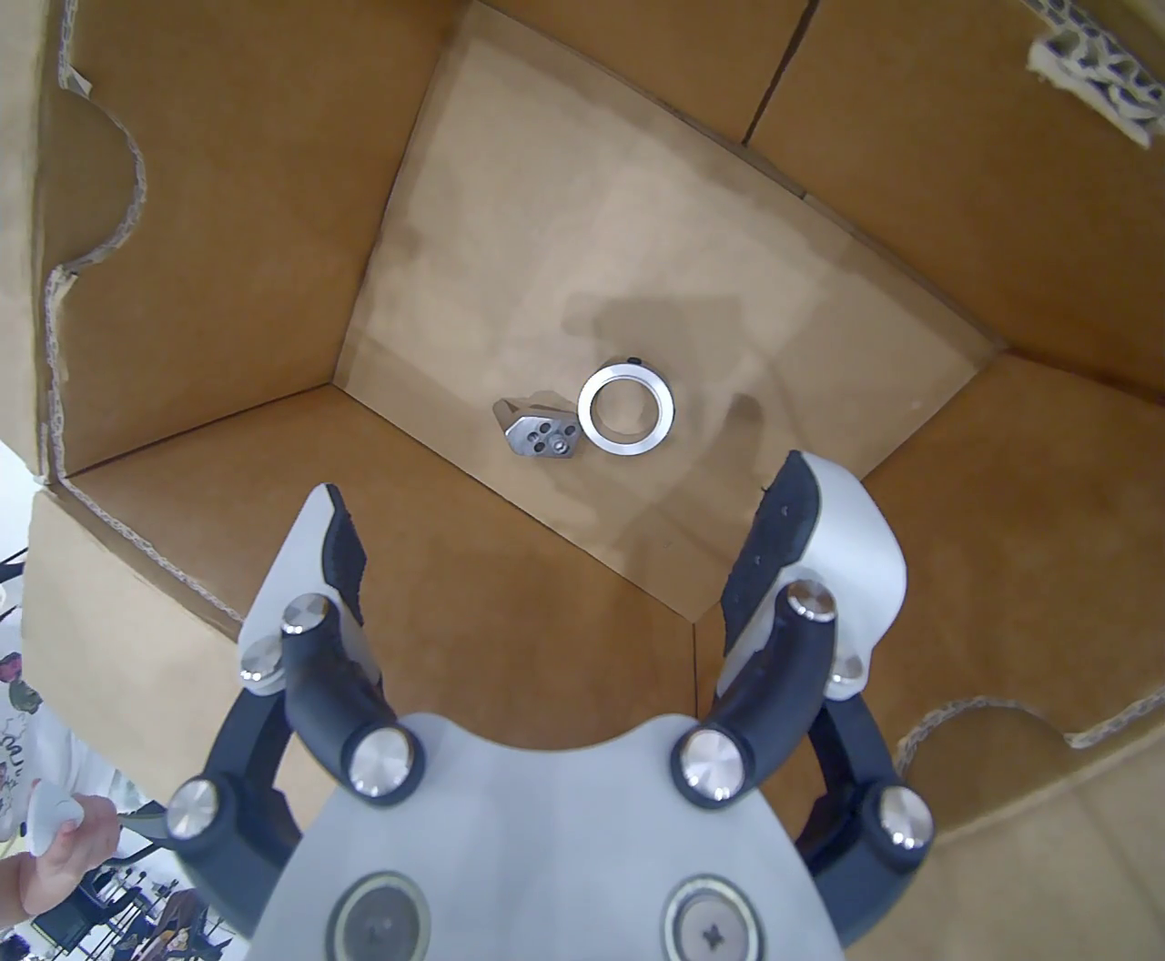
Can I get the width of the small grey metal block @ 535,431?
A. 0.6 in
B. 1.1 in
B
the depth at the small grey metal block @ 535,431?
A. 9.4 in
B. 13.8 in
A
The cardboard box @ 268,331 is how far from the camera?
A. 15.3 in
B. 8.4 in
C. 4.6 in
D. 2.5 in
B
Quick question, how long is the small grey metal block @ 535,431?
A. 2.8 in
B. 1.8 in
B
